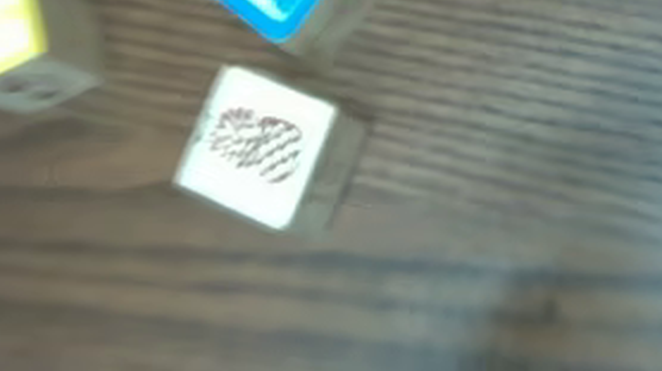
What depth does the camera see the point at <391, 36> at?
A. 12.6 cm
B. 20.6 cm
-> B
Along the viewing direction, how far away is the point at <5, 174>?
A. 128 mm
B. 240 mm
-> B
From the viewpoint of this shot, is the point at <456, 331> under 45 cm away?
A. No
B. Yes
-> B
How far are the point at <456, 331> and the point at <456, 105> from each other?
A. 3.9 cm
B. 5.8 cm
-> B
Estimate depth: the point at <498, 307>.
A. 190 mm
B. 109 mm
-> A
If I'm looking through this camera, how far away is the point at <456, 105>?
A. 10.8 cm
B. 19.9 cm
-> B
